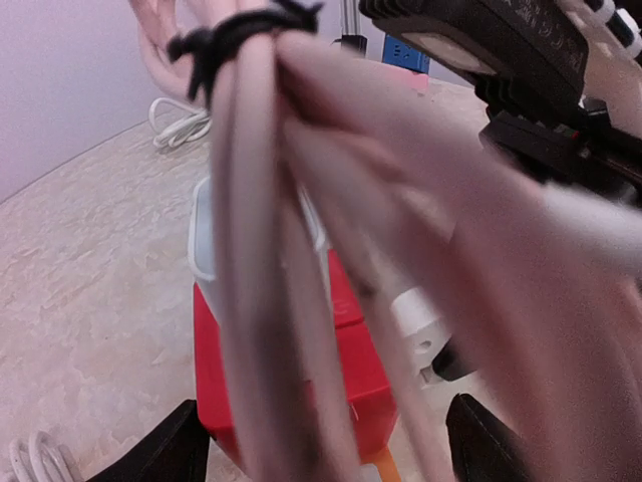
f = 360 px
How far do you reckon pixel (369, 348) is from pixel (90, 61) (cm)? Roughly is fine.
They're about 56 centimetres apart.
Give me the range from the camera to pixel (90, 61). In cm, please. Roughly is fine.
Its depth is about 40 centimetres.
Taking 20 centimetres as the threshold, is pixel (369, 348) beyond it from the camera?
No.
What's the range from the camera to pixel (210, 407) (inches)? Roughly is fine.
Estimated at 3 inches.
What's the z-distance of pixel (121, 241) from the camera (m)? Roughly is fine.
Somewhere near 0.29 metres.
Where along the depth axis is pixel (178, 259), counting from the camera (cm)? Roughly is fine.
It's about 26 centimetres away.
